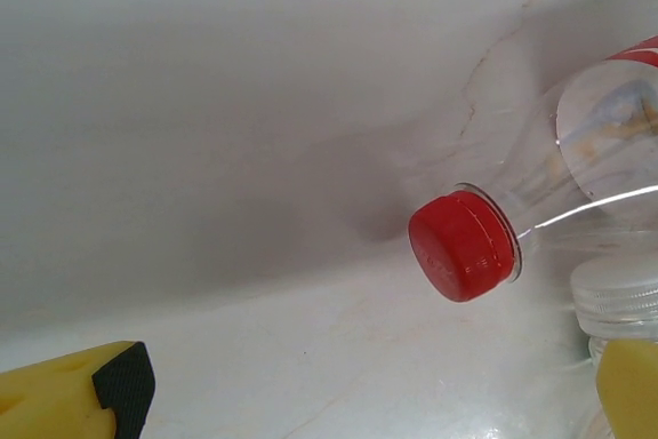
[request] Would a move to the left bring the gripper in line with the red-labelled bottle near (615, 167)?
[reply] No
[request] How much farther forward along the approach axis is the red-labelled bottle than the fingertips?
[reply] 6 centimetres
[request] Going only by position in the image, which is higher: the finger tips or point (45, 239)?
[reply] Point (45, 239)
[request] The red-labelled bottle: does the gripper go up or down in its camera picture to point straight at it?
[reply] Up
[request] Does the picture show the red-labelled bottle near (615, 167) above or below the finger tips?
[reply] Above
